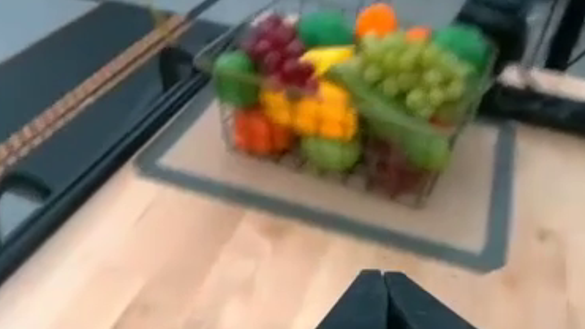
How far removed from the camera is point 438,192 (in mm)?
575

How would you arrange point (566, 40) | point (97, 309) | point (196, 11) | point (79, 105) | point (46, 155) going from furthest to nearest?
1. point (196, 11)
2. point (79, 105)
3. point (46, 155)
4. point (566, 40)
5. point (97, 309)

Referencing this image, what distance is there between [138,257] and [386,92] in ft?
0.927

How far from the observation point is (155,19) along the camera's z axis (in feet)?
9.363

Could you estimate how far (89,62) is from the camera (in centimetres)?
246.8

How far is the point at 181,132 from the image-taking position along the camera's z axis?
642 millimetres

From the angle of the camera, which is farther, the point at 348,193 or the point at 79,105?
the point at 79,105

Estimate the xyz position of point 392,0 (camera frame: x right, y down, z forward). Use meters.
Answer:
(0.624, -1.000, 3.203)

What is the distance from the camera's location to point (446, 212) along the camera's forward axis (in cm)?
54.6

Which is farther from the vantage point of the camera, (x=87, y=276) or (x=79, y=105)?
(x=79, y=105)

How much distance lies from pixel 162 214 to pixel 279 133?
0.152m

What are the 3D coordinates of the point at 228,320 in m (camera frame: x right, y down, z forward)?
(-0.054, 0.133, 0.433)

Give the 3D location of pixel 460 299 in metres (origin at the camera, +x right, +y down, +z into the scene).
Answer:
(0.156, 0.125, 0.454)

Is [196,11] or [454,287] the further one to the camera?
[196,11]

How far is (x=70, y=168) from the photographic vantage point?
6.093 feet

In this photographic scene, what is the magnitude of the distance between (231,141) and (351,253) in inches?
8.60

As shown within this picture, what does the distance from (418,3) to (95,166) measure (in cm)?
296.7

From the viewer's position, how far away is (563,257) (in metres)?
0.499

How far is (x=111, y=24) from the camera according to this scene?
2.777m

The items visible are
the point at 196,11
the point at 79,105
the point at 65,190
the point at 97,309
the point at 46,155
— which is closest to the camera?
the point at 97,309

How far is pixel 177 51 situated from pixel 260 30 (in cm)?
23.7

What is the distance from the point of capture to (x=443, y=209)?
0.550 metres

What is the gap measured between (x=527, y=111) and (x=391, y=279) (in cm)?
66.6
